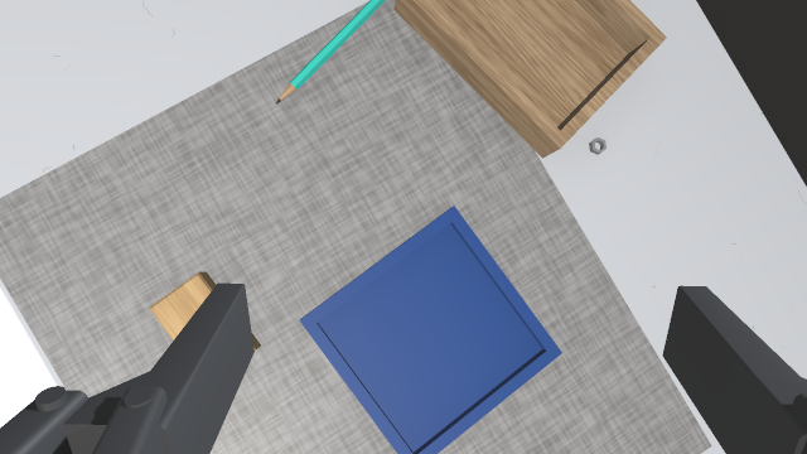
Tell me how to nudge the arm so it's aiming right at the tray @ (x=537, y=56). Needs 0.070 m right and 0.028 m up to point at the tray @ (x=537, y=56).
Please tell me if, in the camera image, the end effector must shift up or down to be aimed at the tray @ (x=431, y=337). Down, toward the tray @ (x=431, y=337).
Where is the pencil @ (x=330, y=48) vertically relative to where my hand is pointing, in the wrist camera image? Around 0.035 m up, I think.
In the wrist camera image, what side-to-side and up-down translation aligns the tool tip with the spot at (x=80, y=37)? The offset is 0.222 m left and 0.043 m up.
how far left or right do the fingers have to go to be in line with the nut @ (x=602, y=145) I'd say 0.115 m right.
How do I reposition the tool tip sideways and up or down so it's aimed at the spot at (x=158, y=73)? 0.174 m left and 0.021 m up, then it's aligned.
